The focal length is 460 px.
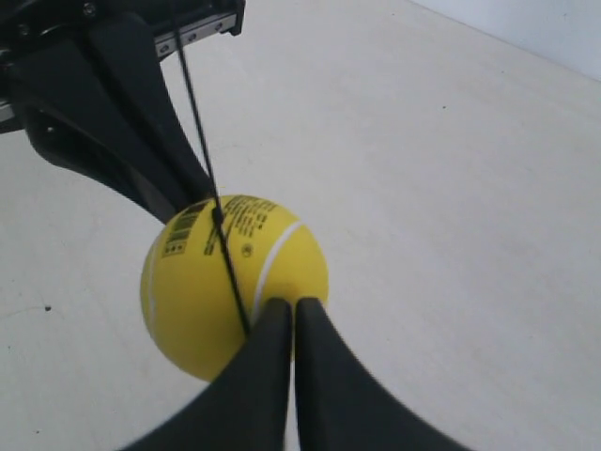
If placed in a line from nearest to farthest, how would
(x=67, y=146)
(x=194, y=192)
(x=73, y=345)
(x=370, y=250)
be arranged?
(x=194, y=192) < (x=67, y=146) < (x=73, y=345) < (x=370, y=250)

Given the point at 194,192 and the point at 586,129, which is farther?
the point at 586,129

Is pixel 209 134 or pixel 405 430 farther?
pixel 209 134

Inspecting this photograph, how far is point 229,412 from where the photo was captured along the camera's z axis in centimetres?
6.8

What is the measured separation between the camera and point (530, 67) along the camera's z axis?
48.3cm

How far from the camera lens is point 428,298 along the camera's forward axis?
28.2 cm

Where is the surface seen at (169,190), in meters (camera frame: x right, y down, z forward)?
(-0.039, -0.005, 0.138)

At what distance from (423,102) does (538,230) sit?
176 millimetres

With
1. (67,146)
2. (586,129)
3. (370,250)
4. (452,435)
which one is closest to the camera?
(67,146)

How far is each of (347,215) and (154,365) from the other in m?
0.162

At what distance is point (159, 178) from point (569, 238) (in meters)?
0.284

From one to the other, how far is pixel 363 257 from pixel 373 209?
0.157 feet

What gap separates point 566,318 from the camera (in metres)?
0.268

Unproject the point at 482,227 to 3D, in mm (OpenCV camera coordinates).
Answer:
(127, 15, 323)

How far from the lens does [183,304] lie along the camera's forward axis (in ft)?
0.379

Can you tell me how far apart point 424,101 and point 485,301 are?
9.02 inches

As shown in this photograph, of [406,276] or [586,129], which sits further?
[586,129]

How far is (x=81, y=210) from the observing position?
0.351 m

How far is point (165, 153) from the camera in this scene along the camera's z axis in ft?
0.450

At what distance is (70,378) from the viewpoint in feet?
0.835

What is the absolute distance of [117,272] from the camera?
307 mm

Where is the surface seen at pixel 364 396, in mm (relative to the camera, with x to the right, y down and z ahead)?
(10, 30, 73)
